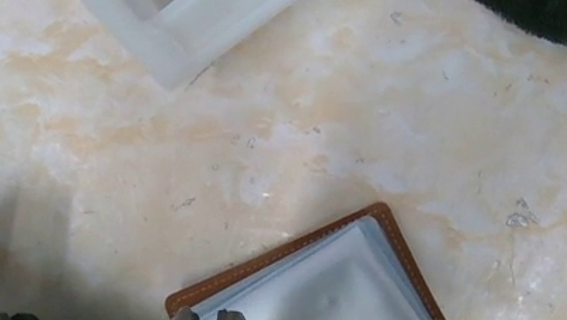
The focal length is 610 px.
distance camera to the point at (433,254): 25.9 cm
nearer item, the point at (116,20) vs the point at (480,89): the point at (116,20)
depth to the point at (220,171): 26.9 cm
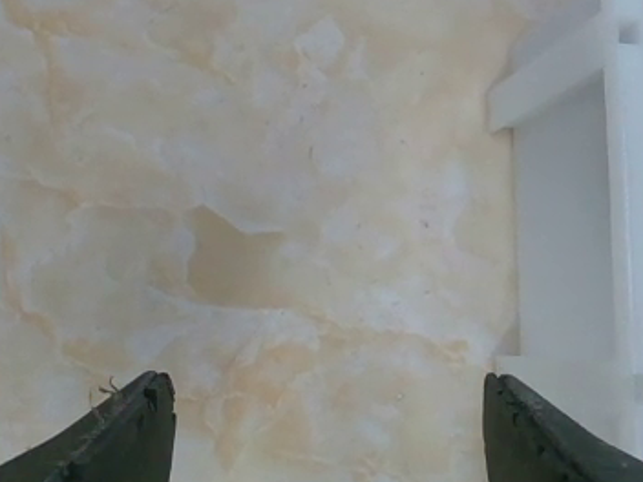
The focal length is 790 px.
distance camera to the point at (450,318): 26.3 cm
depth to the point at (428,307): 26.2 cm
